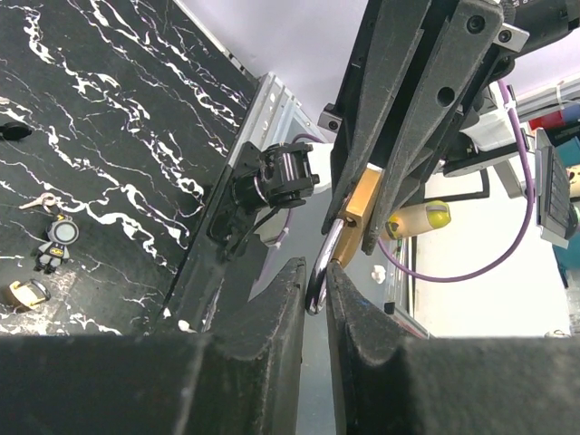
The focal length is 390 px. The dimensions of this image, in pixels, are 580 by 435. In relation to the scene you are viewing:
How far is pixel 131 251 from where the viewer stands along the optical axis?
1.597 ft

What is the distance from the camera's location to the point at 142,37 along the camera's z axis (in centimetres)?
58.1

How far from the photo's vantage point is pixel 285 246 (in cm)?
69.6

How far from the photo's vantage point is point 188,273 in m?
0.54

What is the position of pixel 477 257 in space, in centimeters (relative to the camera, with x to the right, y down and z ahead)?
(126.6, 27.2, 254.7)

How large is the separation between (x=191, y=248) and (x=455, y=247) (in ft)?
8.28

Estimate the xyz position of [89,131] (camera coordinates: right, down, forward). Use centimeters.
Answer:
(-23.9, -10.2, 48.6)

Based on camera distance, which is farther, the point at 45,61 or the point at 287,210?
the point at 287,210

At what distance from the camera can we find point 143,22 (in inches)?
23.17

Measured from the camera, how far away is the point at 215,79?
673 millimetres

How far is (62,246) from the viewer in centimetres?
41.6

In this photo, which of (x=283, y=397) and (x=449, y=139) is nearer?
(x=283, y=397)

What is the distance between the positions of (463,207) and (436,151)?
2.85 metres

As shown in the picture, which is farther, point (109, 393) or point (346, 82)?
point (346, 82)

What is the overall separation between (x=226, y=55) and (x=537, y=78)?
0.56 m

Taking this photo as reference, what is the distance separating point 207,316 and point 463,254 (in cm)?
247.1

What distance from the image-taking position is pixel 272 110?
30.10 inches
